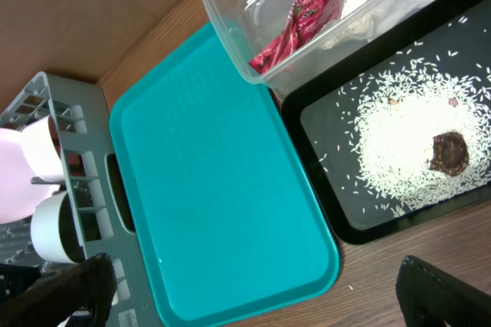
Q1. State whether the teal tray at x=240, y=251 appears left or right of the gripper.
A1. left

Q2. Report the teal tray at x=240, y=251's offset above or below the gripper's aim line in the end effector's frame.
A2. down: 0.210 m

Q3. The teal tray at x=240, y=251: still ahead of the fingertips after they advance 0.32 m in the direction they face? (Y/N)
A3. N

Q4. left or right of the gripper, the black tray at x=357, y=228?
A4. right

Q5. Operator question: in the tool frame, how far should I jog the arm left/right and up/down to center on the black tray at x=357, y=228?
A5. right: 0.117 m / down: 0.139 m

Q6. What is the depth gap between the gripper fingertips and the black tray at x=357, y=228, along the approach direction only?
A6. 0.205 m

